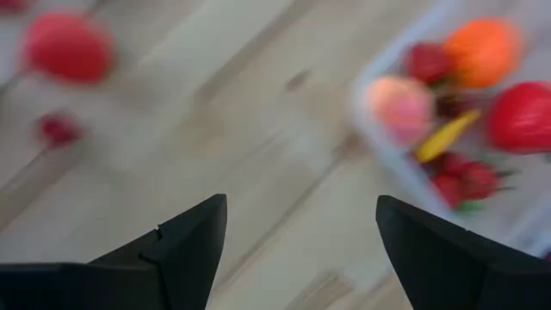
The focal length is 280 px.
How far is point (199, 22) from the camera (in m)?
0.210
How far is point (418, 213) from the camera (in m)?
0.087
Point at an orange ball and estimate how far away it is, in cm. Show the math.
Location: (482, 52)
Endpoints: (476, 20), (492, 83)
Apparent size = √((492 − 476)² + (83 − 20)²) = 65 px
True size ≈ 5.0 cm
Depth = focal length × true size ÷ apparent size = 280 × 5.0 ÷ 65 = 21.5 cm
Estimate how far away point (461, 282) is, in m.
0.064
